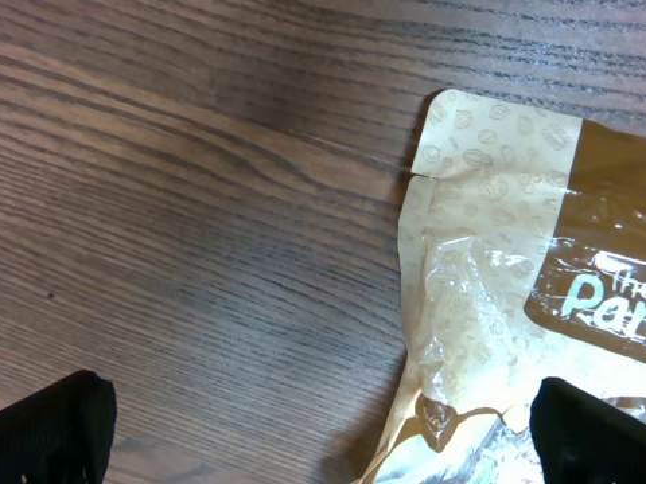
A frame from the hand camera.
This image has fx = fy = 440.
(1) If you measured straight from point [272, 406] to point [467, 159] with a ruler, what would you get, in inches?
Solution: 5 inches
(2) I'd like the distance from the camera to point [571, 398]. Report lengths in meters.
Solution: 0.08 meters
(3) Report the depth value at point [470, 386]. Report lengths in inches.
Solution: 7 inches
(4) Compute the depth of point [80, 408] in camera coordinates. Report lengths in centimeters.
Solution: 9 centimeters
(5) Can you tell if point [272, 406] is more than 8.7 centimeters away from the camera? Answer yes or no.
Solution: yes
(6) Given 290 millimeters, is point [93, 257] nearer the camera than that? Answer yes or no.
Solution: yes
